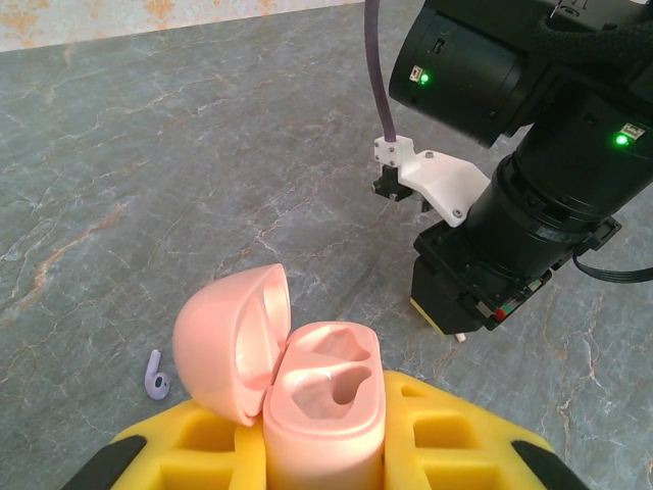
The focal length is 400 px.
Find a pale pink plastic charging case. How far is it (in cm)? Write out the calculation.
Position in the image: (327, 409)
Opposite edges: (180, 377), (382, 377)
Size in the image = 382 - 180 = 202 px
True size: about 3.5 cm
Depth = focal length * true size / size in the image = 400 * 3.5 / 202 = 6.9 cm
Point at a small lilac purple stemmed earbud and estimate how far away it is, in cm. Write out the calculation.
Position in the image: (154, 375)
Opposite edges: (157, 350), (157, 400)
Size in the image = 400 - 350 = 50 px
True size: about 3.2 cm
Depth = focal length * true size / size in the image = 400 * 3.2 / 50 = 25.6 cm
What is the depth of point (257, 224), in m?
0.341
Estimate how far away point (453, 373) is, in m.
0.297
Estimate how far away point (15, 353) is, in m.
0.248
